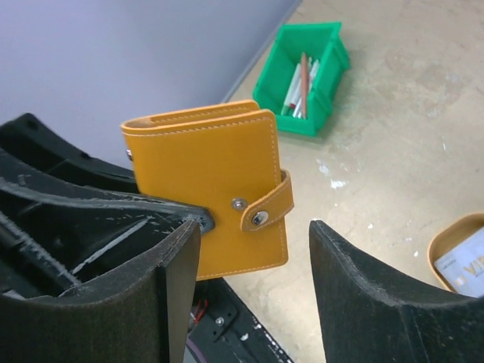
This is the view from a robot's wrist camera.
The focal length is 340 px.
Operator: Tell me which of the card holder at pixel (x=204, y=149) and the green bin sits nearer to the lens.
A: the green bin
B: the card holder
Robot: B
